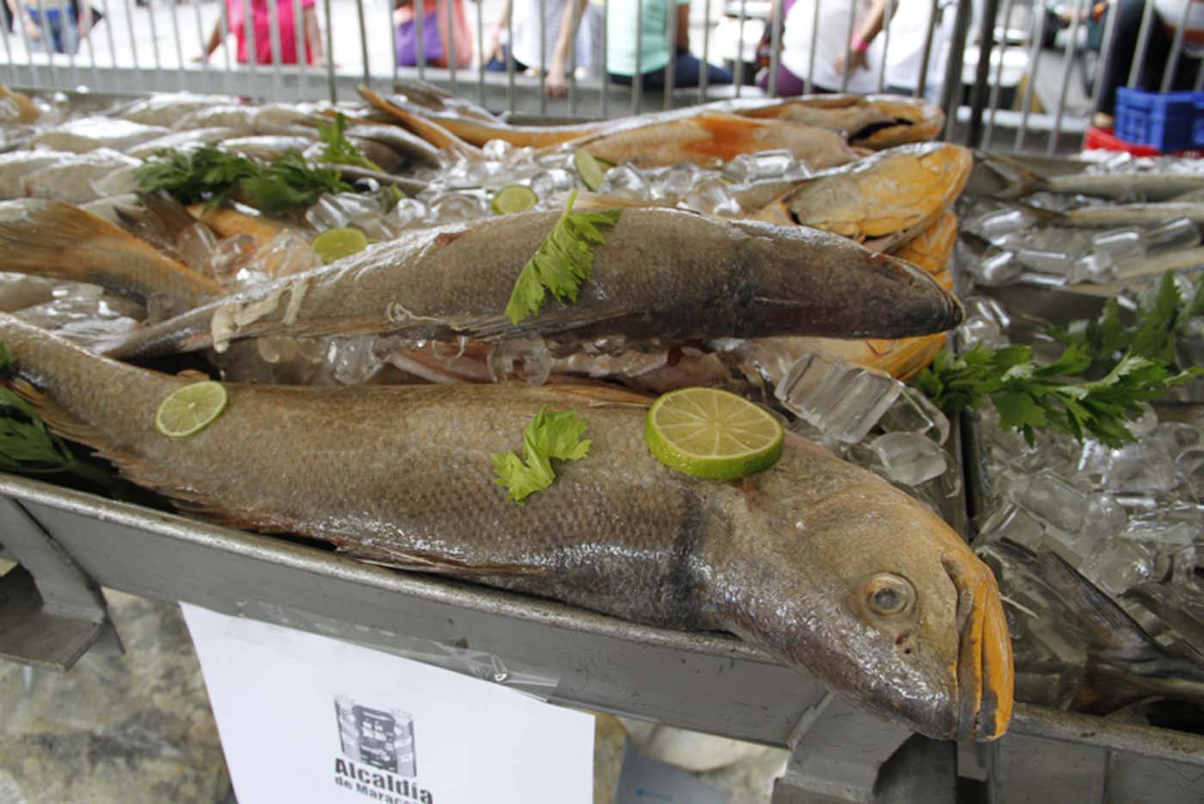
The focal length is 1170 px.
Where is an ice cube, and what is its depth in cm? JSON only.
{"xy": [837, 395], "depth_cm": 50.7}
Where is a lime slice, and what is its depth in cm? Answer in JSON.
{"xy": [713, 434], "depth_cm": 46.2}
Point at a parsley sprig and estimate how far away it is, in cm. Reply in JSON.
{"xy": [238, 178], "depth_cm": 73.6}
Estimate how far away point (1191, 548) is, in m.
0.523
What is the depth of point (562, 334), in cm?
51.0
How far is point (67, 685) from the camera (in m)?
0.638
